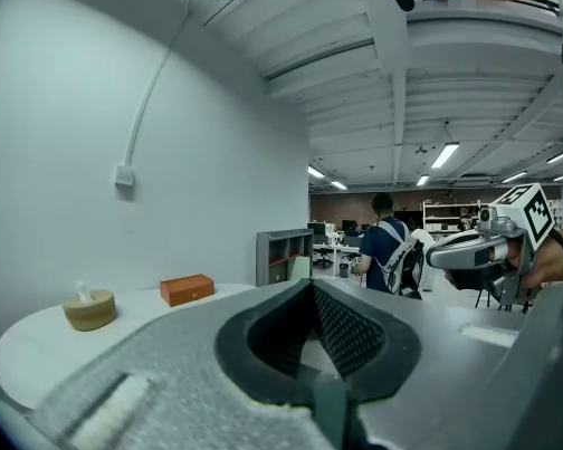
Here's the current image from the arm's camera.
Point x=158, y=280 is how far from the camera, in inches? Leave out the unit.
34.5
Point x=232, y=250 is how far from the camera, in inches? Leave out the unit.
51.9
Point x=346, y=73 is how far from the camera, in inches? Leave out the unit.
38.6
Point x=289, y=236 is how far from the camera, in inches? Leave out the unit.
68.1
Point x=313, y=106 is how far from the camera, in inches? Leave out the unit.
71.6
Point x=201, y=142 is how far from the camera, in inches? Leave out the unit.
39.8
